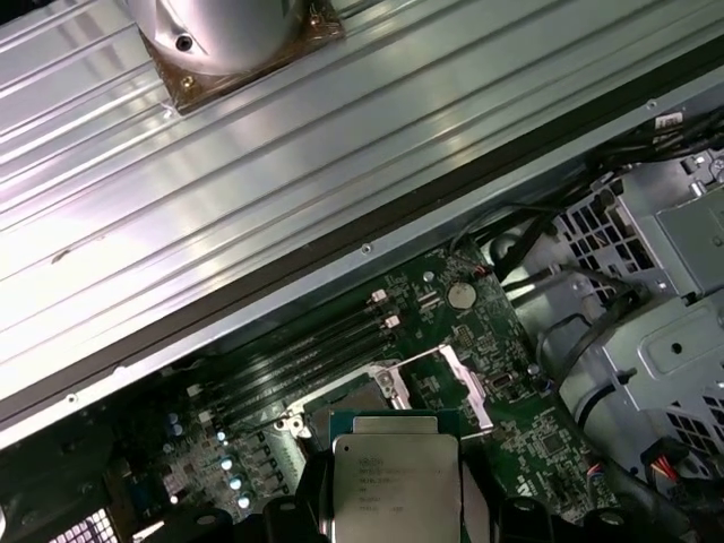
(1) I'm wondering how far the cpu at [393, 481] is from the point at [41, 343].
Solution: Close to 36.0 centimeters.
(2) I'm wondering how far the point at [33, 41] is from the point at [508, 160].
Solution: Close to 44.3 centimeters.
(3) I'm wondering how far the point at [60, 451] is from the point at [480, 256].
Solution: Close to 29.1 centimeters.
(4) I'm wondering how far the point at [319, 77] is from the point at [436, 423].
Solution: Close to 32.6 centimeters.
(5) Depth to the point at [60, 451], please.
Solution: I'd say 24.0 centimeters.
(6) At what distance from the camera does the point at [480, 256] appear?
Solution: Maybe 33.6 centimeters.
